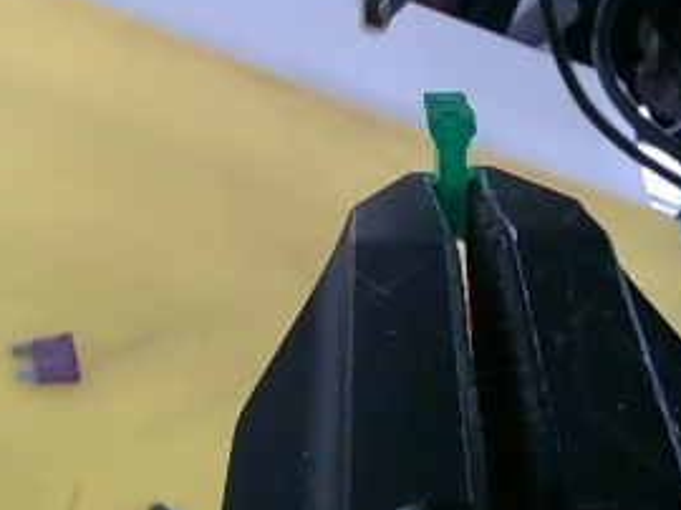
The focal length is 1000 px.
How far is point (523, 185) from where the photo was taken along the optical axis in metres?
0.086

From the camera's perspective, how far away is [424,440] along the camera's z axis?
6.2 centimetres

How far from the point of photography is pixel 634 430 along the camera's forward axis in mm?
64

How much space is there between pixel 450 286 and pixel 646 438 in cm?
1.8

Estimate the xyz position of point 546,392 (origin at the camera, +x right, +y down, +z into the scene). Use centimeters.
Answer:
(1.3, 0.9, 6.5)

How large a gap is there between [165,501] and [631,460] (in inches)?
9.75

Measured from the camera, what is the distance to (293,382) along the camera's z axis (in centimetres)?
6.9

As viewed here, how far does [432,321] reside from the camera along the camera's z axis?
0.070 metres

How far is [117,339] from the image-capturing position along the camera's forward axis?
34.0 cm

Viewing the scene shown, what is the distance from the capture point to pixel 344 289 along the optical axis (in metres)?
0.074

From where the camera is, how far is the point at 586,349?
0.068 meters

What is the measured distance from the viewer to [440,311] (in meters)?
0.071

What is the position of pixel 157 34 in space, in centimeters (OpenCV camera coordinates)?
(-10.3, -12.4, 54.9)

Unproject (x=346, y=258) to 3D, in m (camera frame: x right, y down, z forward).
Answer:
(0.000, 0.000, 0.077)
